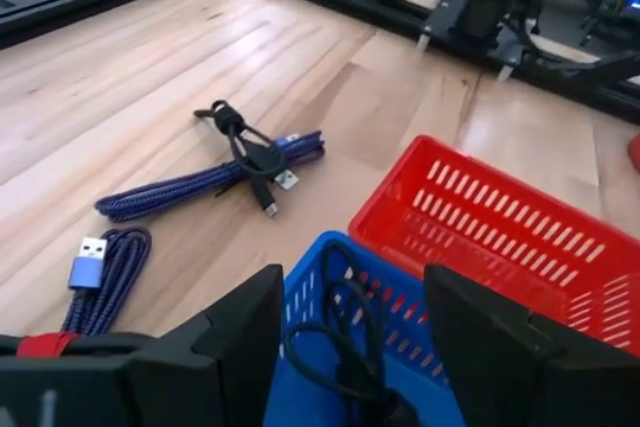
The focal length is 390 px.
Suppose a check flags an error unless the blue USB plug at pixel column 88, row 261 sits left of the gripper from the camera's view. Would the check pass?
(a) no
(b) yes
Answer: (b)
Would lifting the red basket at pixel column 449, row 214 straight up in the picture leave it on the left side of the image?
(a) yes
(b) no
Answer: (b)
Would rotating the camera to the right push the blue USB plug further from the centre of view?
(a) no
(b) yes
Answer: (b)
